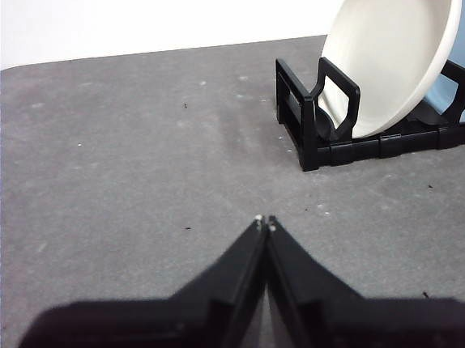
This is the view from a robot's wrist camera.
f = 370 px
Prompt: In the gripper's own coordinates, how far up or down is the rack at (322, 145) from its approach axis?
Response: Down: 49 mm

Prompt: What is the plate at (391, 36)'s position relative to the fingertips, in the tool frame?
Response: Right: 132 mm, up: 52 mm and forward: 291 mm

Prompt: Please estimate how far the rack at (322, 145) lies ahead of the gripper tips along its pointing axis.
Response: 235 mm

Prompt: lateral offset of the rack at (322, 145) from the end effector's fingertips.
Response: Right: 58 mm

